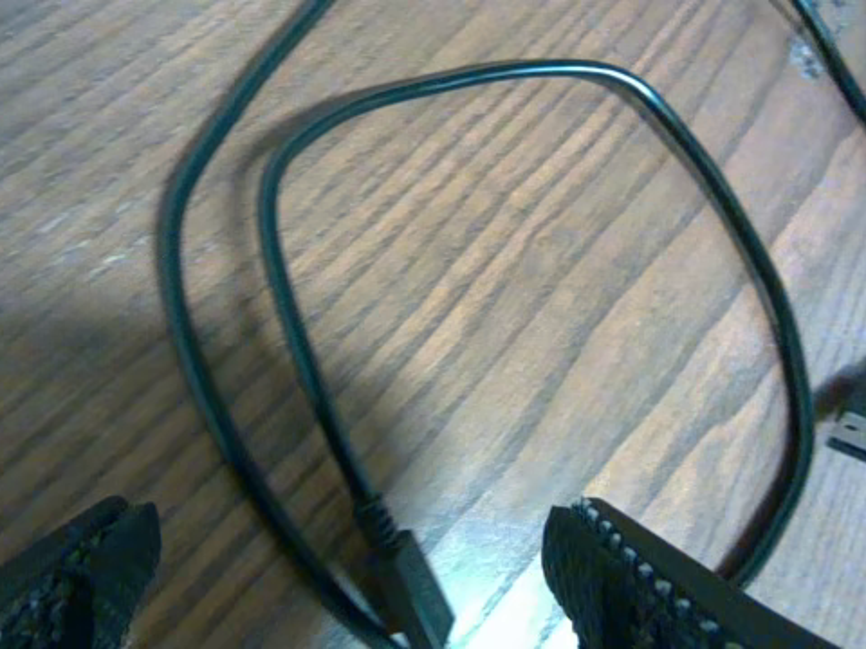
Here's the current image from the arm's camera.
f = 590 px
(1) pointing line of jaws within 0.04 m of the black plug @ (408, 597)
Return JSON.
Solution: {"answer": true}
